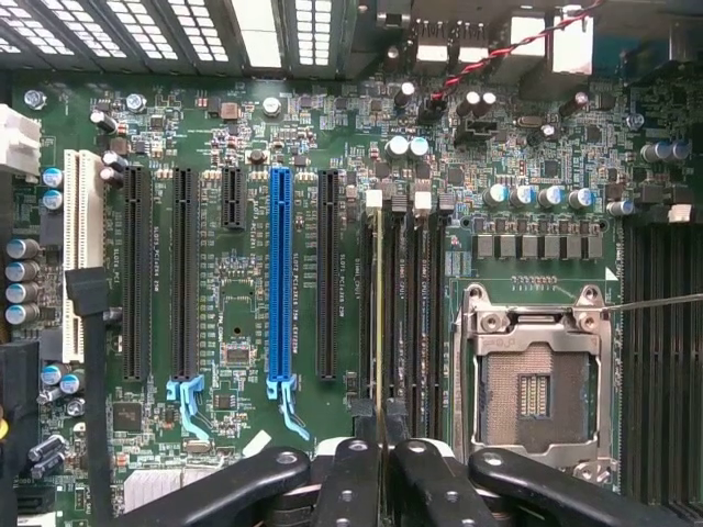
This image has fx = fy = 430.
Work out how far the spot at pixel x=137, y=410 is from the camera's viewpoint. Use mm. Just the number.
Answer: 187
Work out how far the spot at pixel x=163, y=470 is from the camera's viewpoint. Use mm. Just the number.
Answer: 184
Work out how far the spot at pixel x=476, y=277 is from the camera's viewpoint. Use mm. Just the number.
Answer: 198
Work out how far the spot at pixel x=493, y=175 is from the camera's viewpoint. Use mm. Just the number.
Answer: 199
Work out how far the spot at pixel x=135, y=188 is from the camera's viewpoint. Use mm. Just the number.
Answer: 179
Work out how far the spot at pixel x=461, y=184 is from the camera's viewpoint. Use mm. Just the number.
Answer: 198
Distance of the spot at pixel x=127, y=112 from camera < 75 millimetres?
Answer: nope
